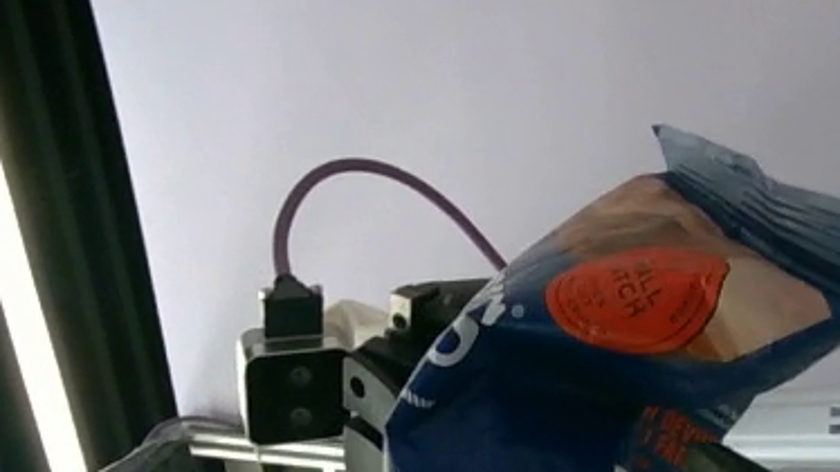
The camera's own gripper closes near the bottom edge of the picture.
[request] Give the horizontal offset in the image from the fingertips to the dark blue bag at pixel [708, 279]. Measure in mm. Use a full sentence.
[reply] The left/right gap between the gripper fingers and the dark blue bag measures 47 mm right.
[request] How far does the dark blue bag lie from the point of view of this shot, in mm? Use a full sentence.
[reply] From the viewpoint of this photo, the dark blue bag is 151 mm away.
